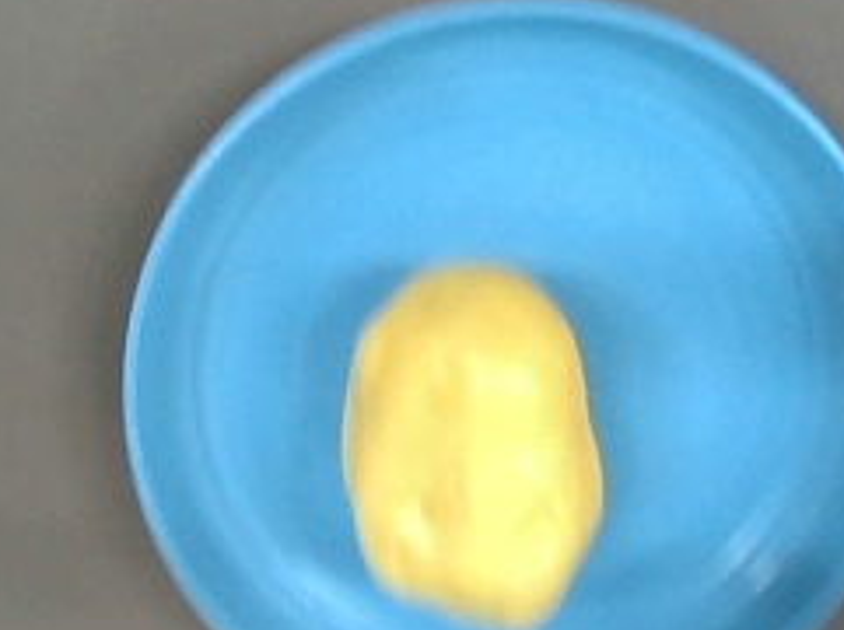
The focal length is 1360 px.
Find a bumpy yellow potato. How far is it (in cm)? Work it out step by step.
Position in the image: (471, 456)
Endpoints: (472, 267), (472, 621)
Size in the image = 621 − 267 = 354 px
Physical size ≈ 8.4 cm
Distance from the camera = focal length × physical size ÷ size in the image = 1360 × 8.4 ÷ 354 = 32.3 cm
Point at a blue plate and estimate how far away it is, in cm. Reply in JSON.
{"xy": [583, 141], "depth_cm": 33.0}
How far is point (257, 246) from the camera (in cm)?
33.1
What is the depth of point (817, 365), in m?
0.347
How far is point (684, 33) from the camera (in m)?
0.309
